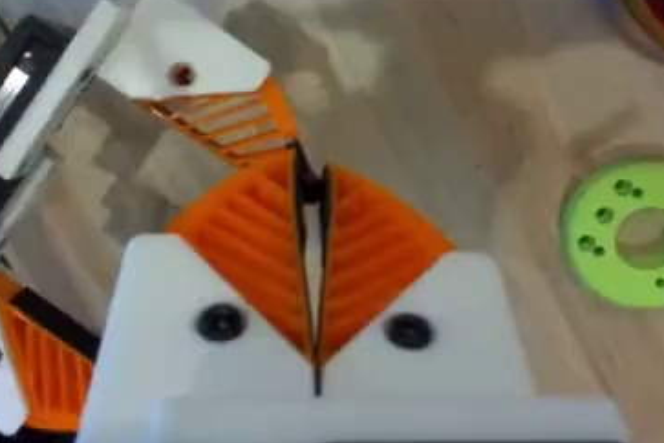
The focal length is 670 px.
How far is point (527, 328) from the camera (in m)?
0.424
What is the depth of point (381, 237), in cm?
16.6
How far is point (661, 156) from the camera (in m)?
0.394
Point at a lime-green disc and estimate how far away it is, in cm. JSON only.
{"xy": [648, 277], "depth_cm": 38.8}
